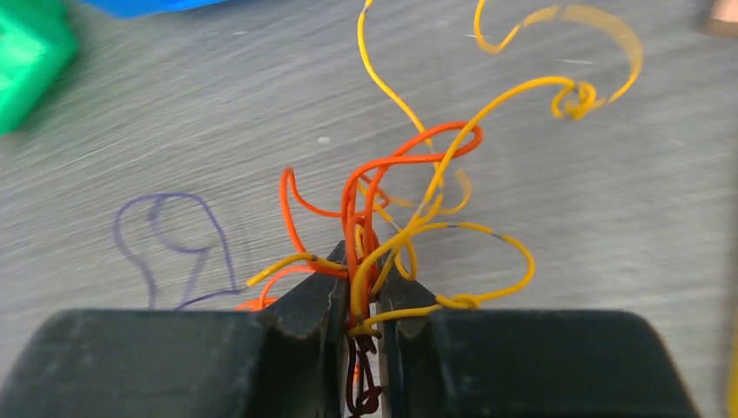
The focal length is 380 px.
depth reading for the spot at pixel 543,102: 175 mm
depth reading for the spot at pixel 615,102: 165 mm
depth reading for the spot at pixel 167,294: 253 mm
